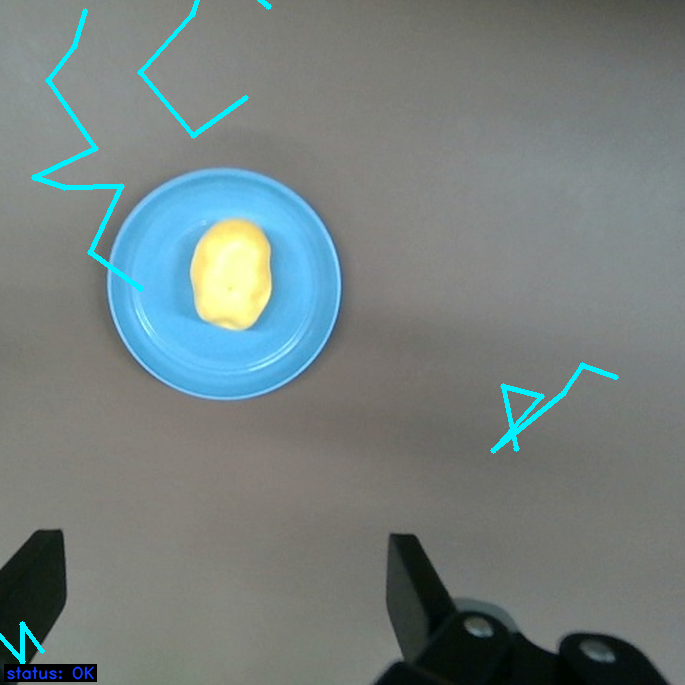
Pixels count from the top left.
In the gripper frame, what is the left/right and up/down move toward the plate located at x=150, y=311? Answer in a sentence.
Go 90 millimeters left and 51 millimeters up.
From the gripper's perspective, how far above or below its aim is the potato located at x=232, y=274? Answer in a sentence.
Shift 83 millimeters up to line up.
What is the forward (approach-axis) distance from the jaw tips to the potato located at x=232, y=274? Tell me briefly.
The potato located at x=232, y=274: 286 millimeters.
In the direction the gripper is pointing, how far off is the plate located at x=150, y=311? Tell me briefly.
334 millimeters ahead.
